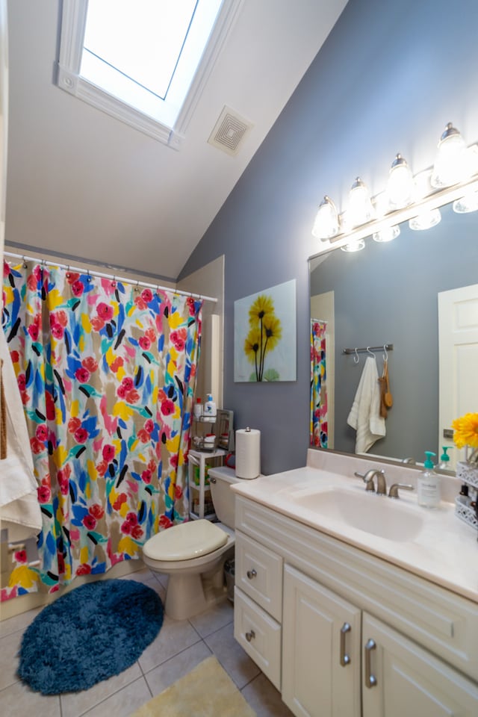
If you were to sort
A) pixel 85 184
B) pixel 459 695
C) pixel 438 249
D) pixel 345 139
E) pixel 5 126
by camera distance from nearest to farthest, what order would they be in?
pixel 459 695 → pixel 5 126 → pixel 438 249 → pixel 345 139 → pixel 85 184

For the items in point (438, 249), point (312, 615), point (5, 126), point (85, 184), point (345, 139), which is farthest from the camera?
point (85, 184)

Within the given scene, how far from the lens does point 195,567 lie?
146 cm

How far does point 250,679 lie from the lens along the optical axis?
48.8 inches

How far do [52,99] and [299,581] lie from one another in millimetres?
2442

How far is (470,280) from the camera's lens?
3.39 feet

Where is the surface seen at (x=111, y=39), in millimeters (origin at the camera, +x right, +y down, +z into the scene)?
(-661, -1652, 1555)

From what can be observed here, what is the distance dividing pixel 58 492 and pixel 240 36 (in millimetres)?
2614

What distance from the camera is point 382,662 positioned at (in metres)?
0.73

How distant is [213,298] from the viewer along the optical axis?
2312mm

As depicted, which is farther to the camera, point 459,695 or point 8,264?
point 8,264

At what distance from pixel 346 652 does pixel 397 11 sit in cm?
233

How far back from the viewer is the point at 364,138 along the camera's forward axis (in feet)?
4.51

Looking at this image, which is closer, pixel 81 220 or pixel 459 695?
pixel 459 695

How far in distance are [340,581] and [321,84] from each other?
7.25 feet

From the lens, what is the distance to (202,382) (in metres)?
2.41

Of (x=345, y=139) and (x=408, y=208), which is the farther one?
(x=345, y=139)

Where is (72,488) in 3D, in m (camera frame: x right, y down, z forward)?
(-0.97, 0.76, 1.75)

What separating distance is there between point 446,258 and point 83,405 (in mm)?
1946

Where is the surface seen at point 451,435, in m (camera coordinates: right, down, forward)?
(0.75, 0.27, 1.06)

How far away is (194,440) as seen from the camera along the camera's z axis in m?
2.13

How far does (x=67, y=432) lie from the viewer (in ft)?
5.72

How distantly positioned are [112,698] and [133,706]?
97mm
